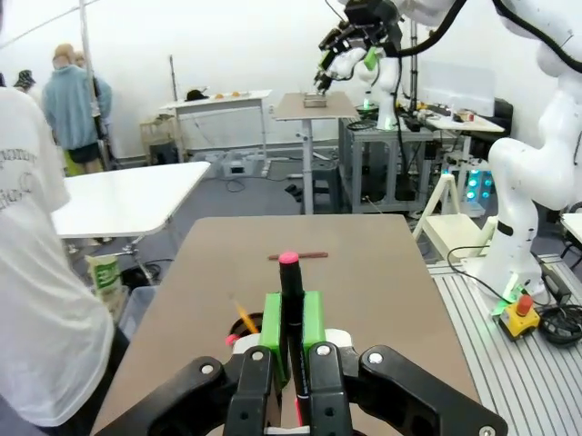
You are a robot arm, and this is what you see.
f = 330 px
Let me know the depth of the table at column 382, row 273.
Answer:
0.701m.
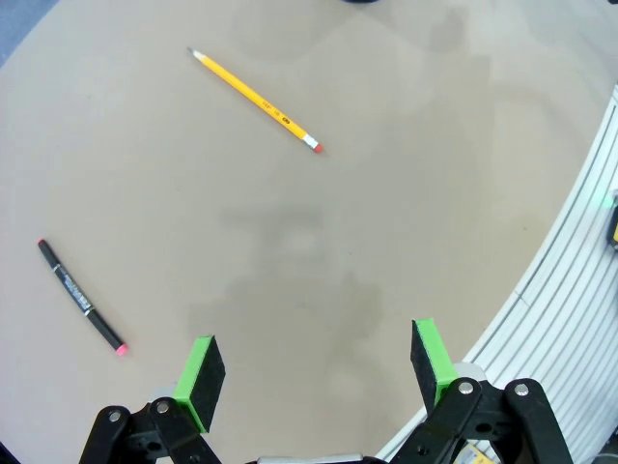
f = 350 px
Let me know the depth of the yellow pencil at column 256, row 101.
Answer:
0.287m.
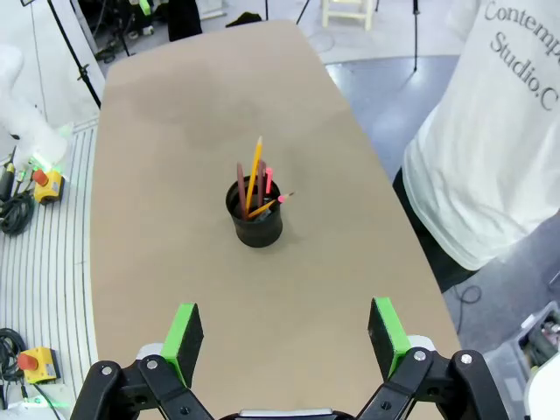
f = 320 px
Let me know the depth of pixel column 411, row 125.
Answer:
1.919m.
